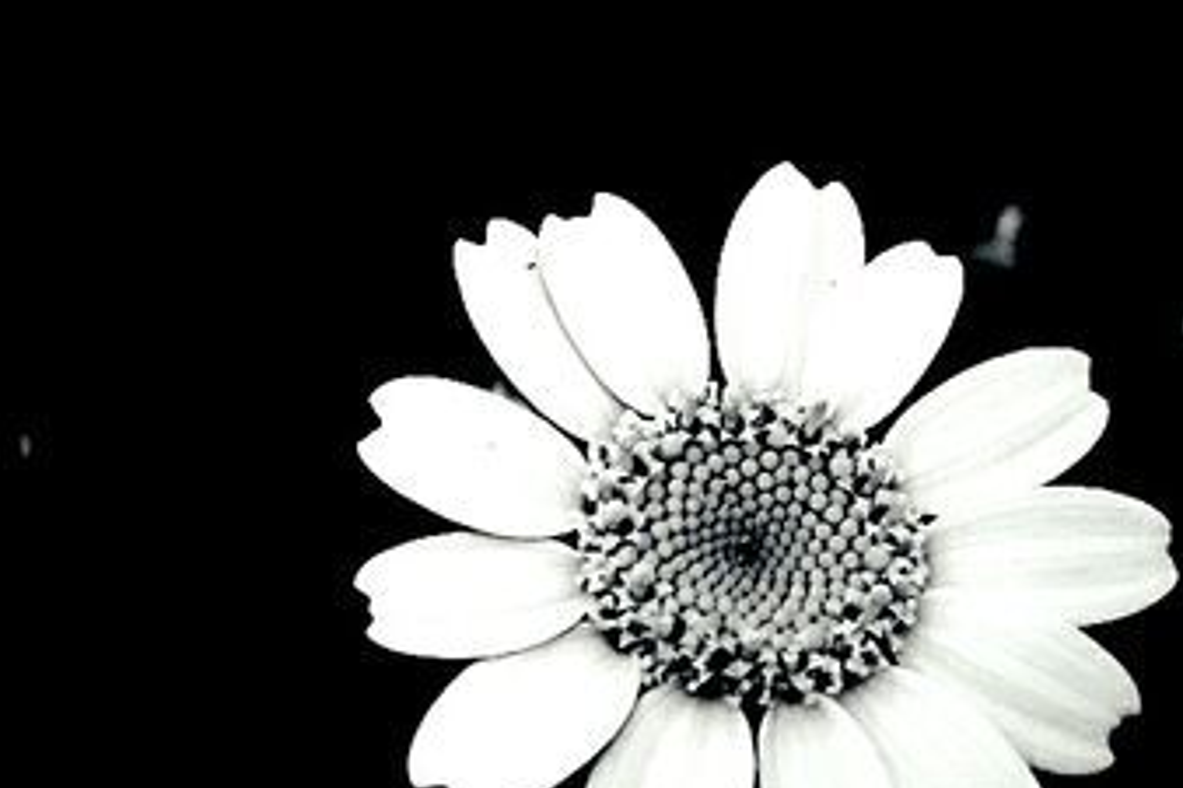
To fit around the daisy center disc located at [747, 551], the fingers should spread 0.7 inches.
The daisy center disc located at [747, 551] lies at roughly 5.6 inches from the camera.
